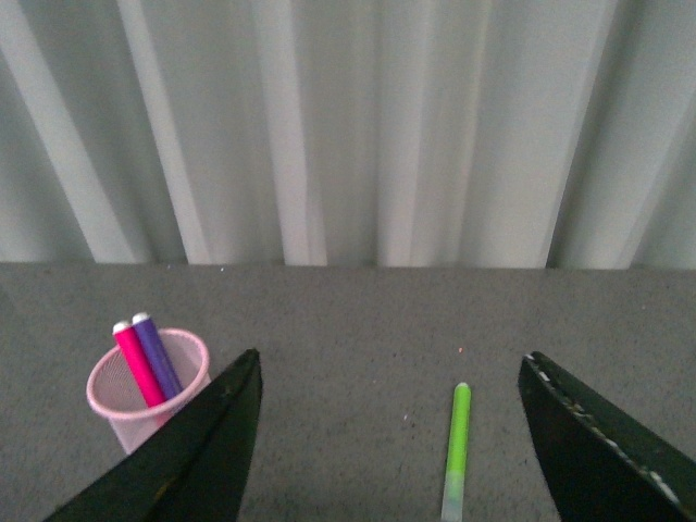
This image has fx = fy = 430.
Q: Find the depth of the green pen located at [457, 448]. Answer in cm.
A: About 36 centimetres.
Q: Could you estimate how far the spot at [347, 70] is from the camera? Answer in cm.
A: About 52 centimetres.
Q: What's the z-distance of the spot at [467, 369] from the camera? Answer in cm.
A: About 45 centimetres.
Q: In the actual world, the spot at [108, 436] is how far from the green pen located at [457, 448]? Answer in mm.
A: About 318 millimetres.
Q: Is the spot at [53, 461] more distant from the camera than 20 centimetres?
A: Yes.
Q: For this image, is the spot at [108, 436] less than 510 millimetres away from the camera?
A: Yes.
